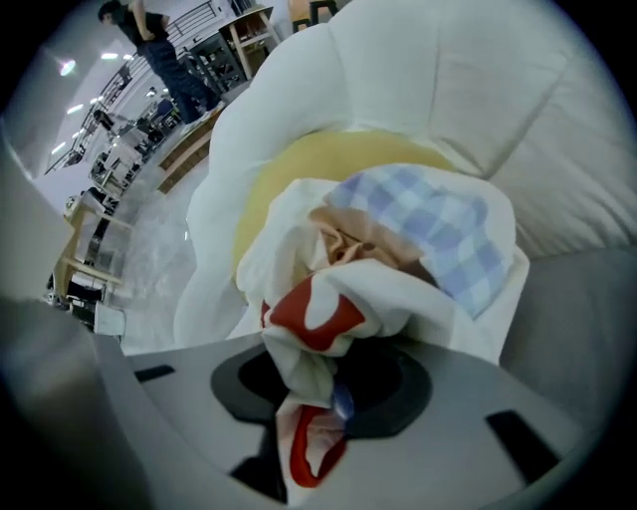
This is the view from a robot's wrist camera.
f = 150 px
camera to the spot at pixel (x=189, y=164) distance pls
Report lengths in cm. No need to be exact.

79 centimetres

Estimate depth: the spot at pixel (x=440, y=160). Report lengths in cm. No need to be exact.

14 centimetres

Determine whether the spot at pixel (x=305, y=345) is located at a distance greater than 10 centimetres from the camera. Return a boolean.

False

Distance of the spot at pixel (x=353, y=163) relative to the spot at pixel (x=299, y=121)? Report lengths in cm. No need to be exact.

13 centimetres

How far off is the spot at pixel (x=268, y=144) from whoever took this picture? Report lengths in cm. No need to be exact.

21 centimetres

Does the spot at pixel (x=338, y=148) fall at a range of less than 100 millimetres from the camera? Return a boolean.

False

